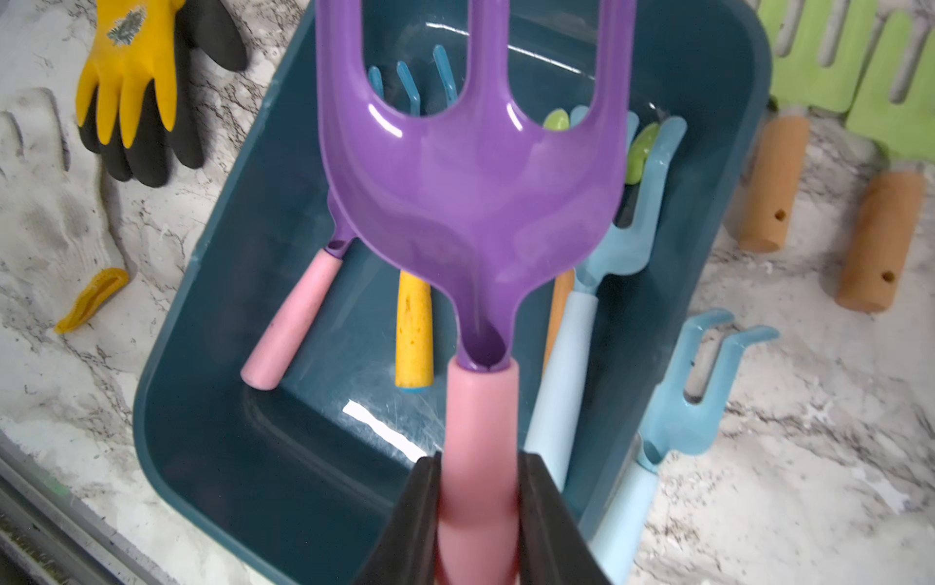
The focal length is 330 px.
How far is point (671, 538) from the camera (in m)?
0.21
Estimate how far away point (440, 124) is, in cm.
7.0
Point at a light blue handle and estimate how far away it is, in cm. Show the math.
Position in the image: (550, 437)
Edges: (540, 385), (582, 394)
Apparent size = sqrt((582 - 540)**2 + (394 - 385)**2) = 43 px
Real size ~ 2.3 cm
Depth = focal length * real size / apparent size = 330 * 2.3 / 43 = 17.7 cm
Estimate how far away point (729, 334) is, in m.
0.22
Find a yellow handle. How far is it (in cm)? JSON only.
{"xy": [414, 307], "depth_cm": 21.5}
